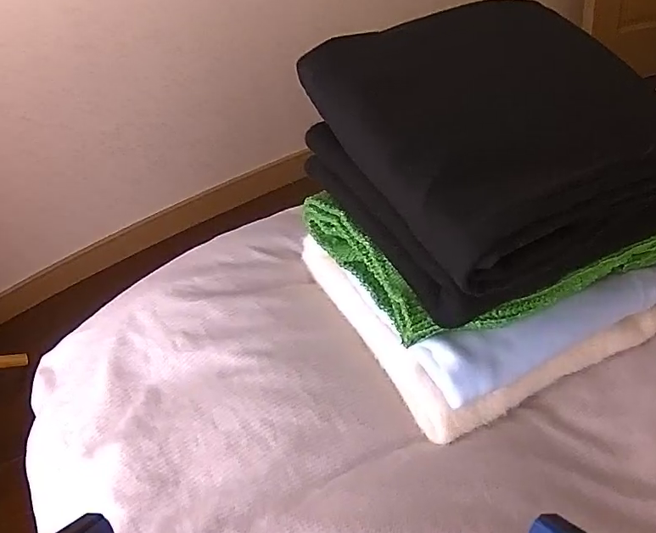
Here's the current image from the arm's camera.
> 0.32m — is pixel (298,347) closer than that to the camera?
no
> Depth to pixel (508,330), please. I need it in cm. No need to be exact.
44cm
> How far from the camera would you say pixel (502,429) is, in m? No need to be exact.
0.45m
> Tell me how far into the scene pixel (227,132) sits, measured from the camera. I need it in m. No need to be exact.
1.48m
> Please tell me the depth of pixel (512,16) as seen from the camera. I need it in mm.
498mm
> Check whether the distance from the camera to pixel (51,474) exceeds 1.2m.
no
